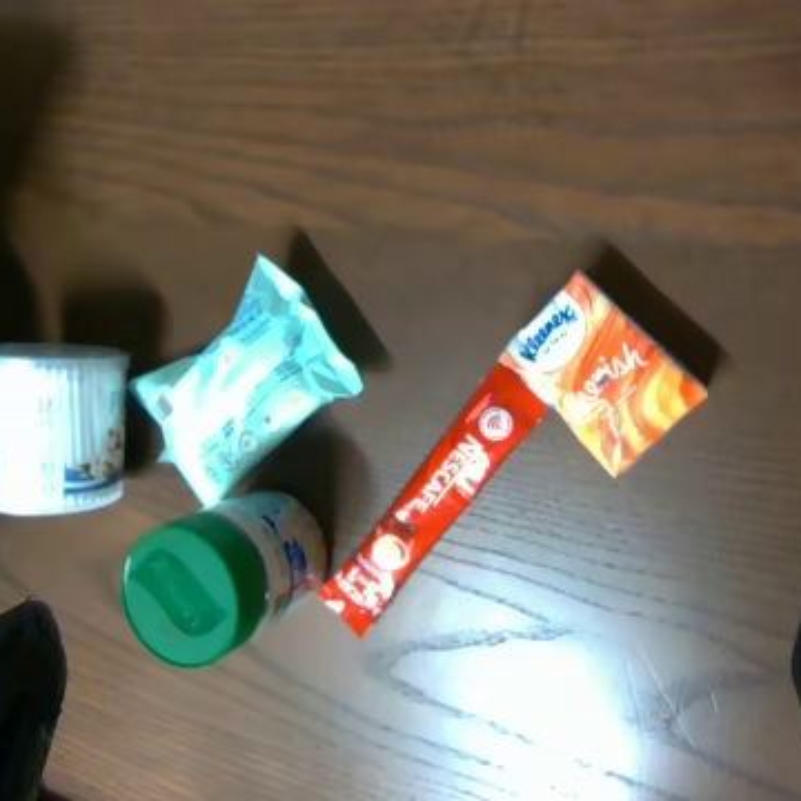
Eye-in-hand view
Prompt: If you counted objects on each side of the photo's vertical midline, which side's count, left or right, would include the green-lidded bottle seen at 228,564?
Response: left

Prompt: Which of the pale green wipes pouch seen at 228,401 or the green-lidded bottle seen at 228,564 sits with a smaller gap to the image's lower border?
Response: the green-lidded bottle

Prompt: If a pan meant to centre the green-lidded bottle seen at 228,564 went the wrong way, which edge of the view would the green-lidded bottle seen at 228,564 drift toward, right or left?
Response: left

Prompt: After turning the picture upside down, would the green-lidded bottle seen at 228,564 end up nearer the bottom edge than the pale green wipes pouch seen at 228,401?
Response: no

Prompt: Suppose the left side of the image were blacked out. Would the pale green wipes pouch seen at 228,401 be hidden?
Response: yes

